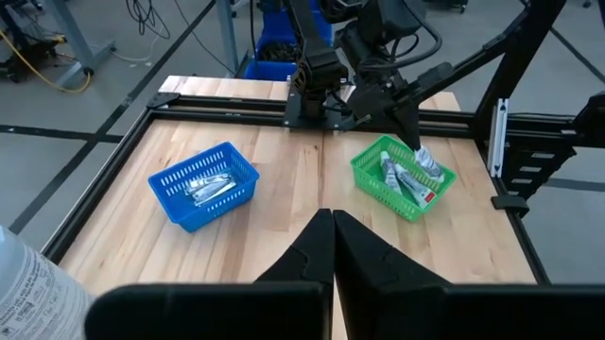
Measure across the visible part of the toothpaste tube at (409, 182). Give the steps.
Actual size ≈ 8.8 cm
Edges: (395, 168), (429, 202)
Size in the image = √((429 - 395)² + (202 - 168)²) = 48 px
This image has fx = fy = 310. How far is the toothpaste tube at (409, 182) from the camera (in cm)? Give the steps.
Depth = focal length · actual size / size in the image = 310 · 8.8 / 48 = 56.8 cm
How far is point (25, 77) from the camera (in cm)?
236.3
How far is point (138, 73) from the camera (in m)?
2.439
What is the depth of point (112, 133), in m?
1.953
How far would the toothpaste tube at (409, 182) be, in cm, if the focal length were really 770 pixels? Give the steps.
Depth = focal length · actual size / size in the image = 770 · 8.8 / 48 = 141.2 cm
